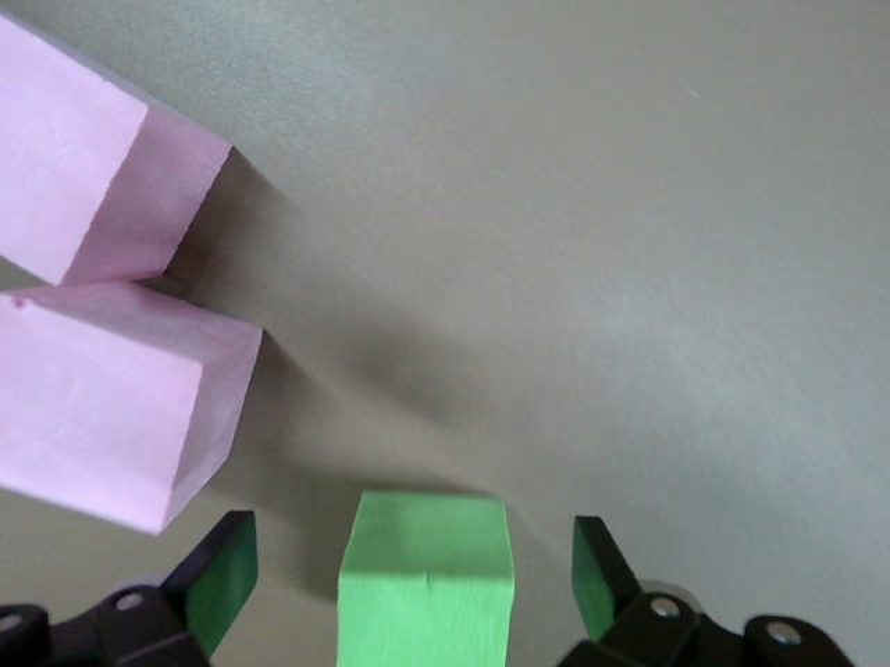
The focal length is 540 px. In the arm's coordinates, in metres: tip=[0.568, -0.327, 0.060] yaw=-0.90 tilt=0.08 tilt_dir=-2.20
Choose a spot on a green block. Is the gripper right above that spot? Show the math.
Green block: pixel (426, 584)
Going straight down, the gripper lands at: (421, 459)
Gap right in the picture ≈ 0.003 m
Gap up in the picture ≈ -0.020 m
Picture right, in the arm's axes = (cos(yaw), sin(yaw)) = (cos(-0.90), sin(-0.90)) = (0.622, -0.783)
Picture up, in the arm's axes = (-sin(yaw), cos(yaw)) = (0.783, 0.622)
Move = gap right · picture right + gap up · picture up = 0.003 · (0.622, -0.783) + (-0.020) · (0.783, 0.622) = (-0.014, -0.015) m
Goal = tip + move = (0.568, -0.327) + (-0.014, -0.015) = (0.554, -0.342) m
Length of the move = √((-0.014)² + (-0.015)²) = 0.021 m
Lined up (within 0.02 m)? 0.021 ≥ 0.02, so no
